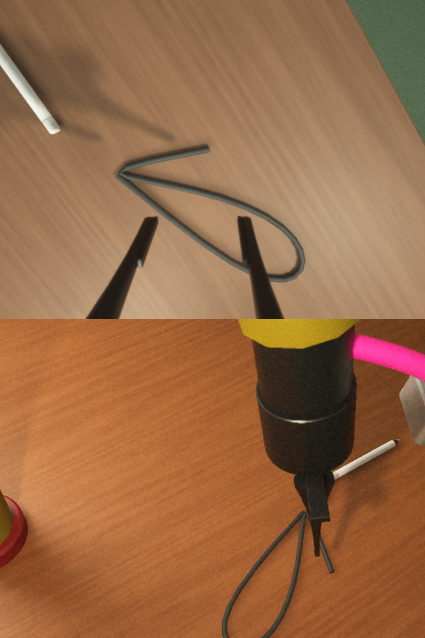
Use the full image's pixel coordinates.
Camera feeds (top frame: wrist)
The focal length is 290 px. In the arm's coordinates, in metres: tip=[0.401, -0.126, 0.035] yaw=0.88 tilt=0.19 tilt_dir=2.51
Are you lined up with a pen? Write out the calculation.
Pen: at (24, 86)
Spot straight below the gripper: (205, 186)
Error right in the picture ≈ -0.133 m
Error up in the picture ≈ 0.077 m
Picture right, in the arm's axes = (cos(yaw), sin(yaw)) = (cos(0.88), sin(0.88)) = (0.637, 0.771)
Picture up, in the arm's axes = (-sin(yaw), cos(yaw)) = (-0.771, 0.637)
Move = error right × picture right + error up × picture up = -0.133 × (0.637, 0.771) + 0.077 × (-0.771, 0.637) = (-0.144, -0.053) m
New position = tip + move = (0.401, -0.126) + (-0.144, -0.053) = (0.257, -0.179) m
Distance to move = √((-0.144)² + (-0.053)²) = 0.153 m
Lined up (within 0.02 m)? 0.153 ≥ 0.02, so no
